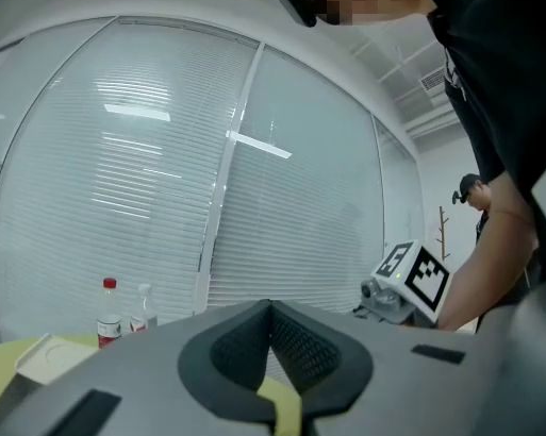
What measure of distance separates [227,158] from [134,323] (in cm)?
61.3

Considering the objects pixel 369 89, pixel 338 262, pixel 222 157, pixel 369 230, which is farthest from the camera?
pixel 369 89

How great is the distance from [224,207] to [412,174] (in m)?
2.203

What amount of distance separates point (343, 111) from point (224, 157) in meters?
1.029

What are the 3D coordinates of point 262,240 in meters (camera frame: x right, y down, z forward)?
(-0.042, 0.092, 0.634)

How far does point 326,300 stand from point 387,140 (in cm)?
162.9

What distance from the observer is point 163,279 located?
45.6cm

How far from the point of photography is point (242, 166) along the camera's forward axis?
0.632 m

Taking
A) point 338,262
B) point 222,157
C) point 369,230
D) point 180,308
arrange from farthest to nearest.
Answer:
point 369,230
point 338,262
point 222,157
point 180,308

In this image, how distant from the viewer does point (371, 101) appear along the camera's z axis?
4.401ft

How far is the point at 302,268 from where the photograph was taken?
0.706m

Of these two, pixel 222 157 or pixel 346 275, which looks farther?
pixel 346 275

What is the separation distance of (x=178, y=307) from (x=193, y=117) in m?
0.737

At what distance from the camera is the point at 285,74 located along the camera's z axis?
0.832m

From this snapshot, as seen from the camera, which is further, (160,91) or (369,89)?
(369,89)

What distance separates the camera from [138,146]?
1.502ft

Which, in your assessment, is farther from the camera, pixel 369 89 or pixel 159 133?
pixel 369 89

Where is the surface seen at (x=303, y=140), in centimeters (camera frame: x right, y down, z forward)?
(16.5, -41.3, 80.5)

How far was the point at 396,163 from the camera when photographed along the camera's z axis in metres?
1.371

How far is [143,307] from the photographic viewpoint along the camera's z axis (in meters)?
0.290

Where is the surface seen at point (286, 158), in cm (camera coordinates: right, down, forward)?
(6.6, -28.1, 73.8)

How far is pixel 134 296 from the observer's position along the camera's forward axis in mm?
402

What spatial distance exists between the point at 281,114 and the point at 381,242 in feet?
3.530
